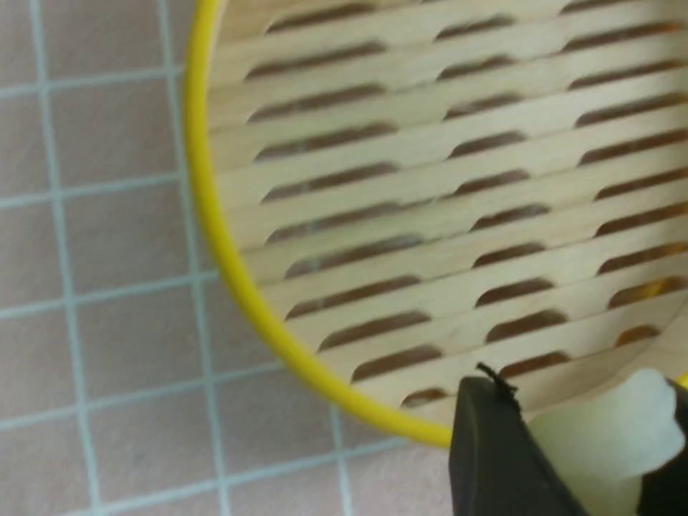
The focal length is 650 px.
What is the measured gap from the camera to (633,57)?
10.54 inches

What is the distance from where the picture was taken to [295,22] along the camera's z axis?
0.798ft

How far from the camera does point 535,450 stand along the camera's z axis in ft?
0.31

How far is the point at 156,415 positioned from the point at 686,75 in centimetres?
25.2

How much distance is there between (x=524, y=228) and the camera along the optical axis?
258mm

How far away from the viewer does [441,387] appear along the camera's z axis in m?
0.25

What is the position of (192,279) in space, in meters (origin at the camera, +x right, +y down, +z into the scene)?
(-0.060, 0.008, 0.253)

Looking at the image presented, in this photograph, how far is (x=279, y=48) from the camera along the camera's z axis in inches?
9.40

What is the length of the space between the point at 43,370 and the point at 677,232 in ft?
0.84

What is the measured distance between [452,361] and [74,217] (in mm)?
155

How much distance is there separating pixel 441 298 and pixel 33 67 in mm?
179

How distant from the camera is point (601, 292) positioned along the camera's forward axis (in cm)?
26.3

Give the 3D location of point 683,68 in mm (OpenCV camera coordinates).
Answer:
(137, -77, 271)

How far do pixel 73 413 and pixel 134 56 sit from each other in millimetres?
140

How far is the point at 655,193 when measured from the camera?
0.882ft

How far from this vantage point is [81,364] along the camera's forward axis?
0.801 ft

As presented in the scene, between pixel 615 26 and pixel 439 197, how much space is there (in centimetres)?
10.1

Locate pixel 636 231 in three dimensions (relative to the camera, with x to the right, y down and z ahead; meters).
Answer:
(0.117, -0.010, 0.267)
